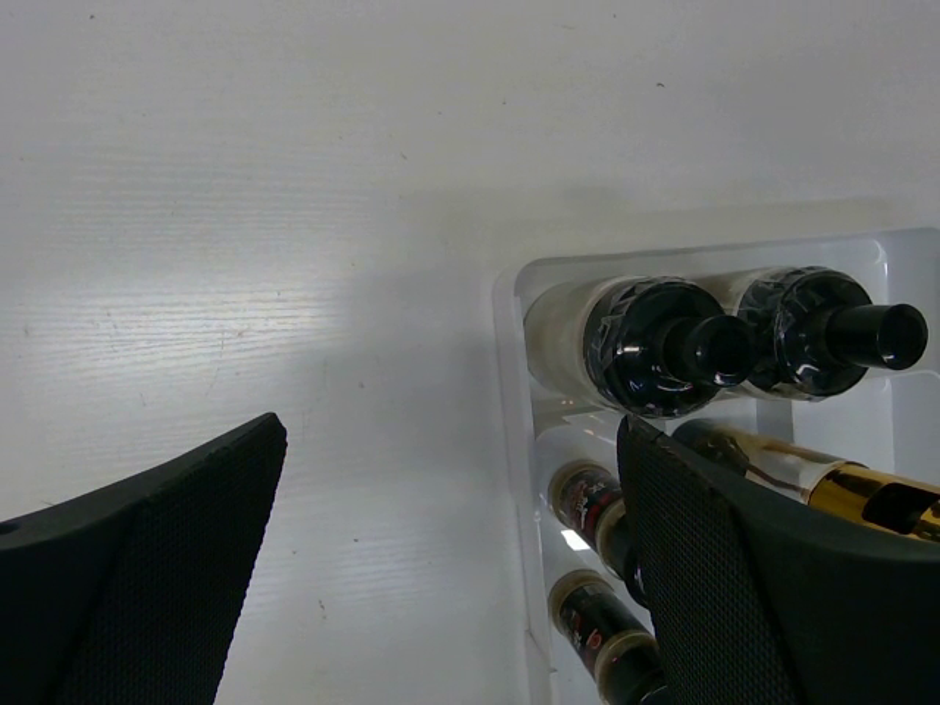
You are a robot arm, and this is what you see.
Q1. teleop here, will the black cap at <867, 337> fit between the pads at 10 mm open? Write 1 for yes and 0 for no.
A1. 0

